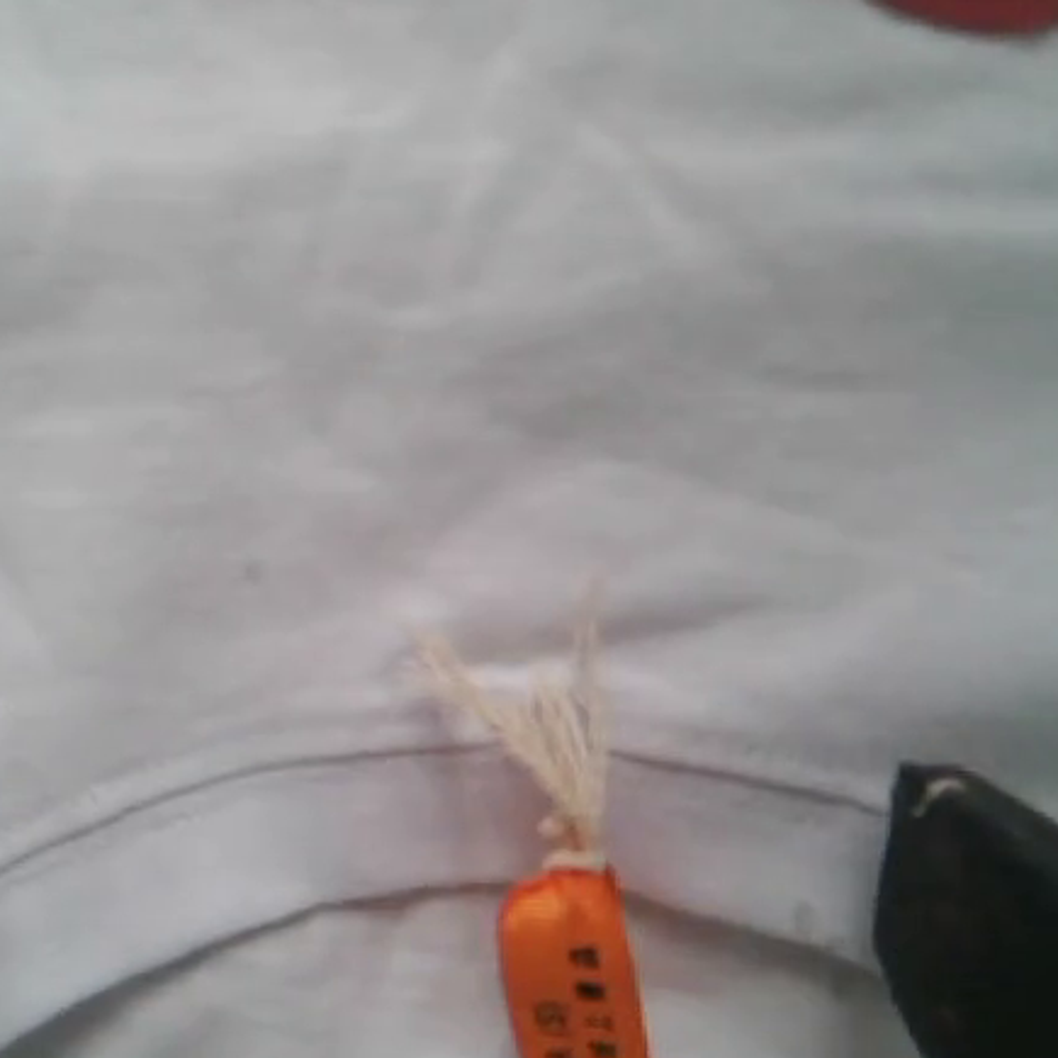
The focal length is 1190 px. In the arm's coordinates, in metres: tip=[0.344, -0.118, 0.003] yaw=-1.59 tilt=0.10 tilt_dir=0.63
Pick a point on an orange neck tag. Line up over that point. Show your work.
Orange neck tag: pixel (577, 1022)
Where the gripper would land: (431, 755)
Gap right in the picture ≈ 0.016 m
Gap up in the picture ≈ -0.018 m
Picture right, in the arm's axes = (cos(yaw), sin(yaw)) = (cos(-1.59), sin(-1.59)) = (-0.019, -1.000)
Picture up, in the arm's axes = (-sin(yaw), cos(yaw)) = (1.000, -0.019)
Move = gap right × picture right + gap up × picture up = 0.016 × (-0.019, -1.000) + (-0.018) × (1.000, -0.019) = (-0.018, -0.016) m
Goal = tip + move = (0.344, -0.118) + (-0.018, -0.016) = (0.326, -0.134) m
Distance to move = √((-0.018)² + (-0.016)²) = 0.024 m
Lined up before moving (within 0.02 m)? 0.024 ≥ 0.02, so no
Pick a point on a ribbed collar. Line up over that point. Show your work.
Ribbed collar: pixel (239, 842)
Where the gripper would land: (431, 755)
Gap right in the picture ≈ -0.023 m
Gap up in the picture ≈ -0.012 m
Picture right, in the arm's axes = (cos(yaw), sin(yaw)) = (cos(-1.59), sin(-1.59)) = (-0.019, -1.000)
Picture up, in the arm's axes = (-sin(yaw), cos(yaw)) = (1.000, -0.019)
Move = gap right × picture right + gap up × picture up = -0.023 × (-0.019, -1.000) + (-0.012) × (1.000, -0.019) = (-0.012, 0.023) m
Goal = tip + move = (0.344, -0.118) + (-0.012, 0.023) = (0.332, -0.095) m
Distance to move = √((-0.012)² + 0.023²) = 0.026 m
Lined up before moving (within 0.02 m)? 0.026 ≥ 0.02, so no
